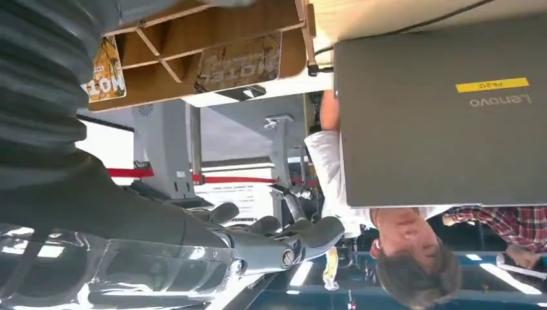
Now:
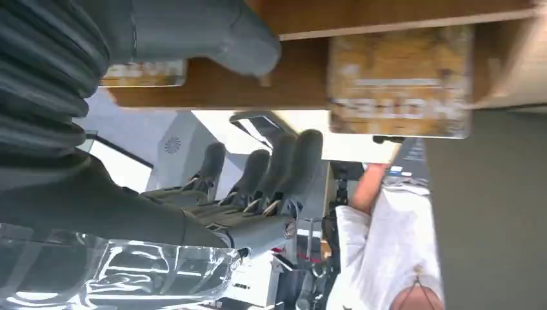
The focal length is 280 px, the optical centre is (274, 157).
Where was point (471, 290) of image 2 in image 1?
[362, 177]
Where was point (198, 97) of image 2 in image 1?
[138, 96]
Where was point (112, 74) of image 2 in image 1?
hidden
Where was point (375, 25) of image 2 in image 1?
[224, 41]
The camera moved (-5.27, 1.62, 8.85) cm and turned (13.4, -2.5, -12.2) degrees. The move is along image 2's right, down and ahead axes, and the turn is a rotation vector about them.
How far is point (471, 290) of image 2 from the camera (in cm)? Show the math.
Same point in image 1: (362, 177)
Lens distortion: small
With the camera's turn undone = (362, 177) rotated by (-13.4, 2.5, 12.2) degrees = (367, 267)
Shift in x = 367 - 471 = -104 px
Pixels from centre = 367 - 274 = 93 px
Depth = (focal length · move right - pixels from centre · move ahead) / shift = (280 · (-5.27) - 93 · 8.85) / (-104) = (-1475.6 - 823.05) / (-104) = -2298.65 / (-104) = 22.1 cm
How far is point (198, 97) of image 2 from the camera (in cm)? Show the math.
Same point in image 1: (138, 96)
Lens distortion: small
With the camera's turn undone = (138, 96) rotated by (-13.4, 2.5, 12.2) degrees = (165, 138)
Shift in y = 138 - 97 = 41 px
Pixels from centre = 138 - 157 = -19 px
Depth = (focal length · move down - pixels from centre · move ahead) / shift = (280 · 1.62 - (-19) · 8.85) / 41 = (453.6 - (-168.15)) / 41 = 621.75 / 41 = 15.2 cm
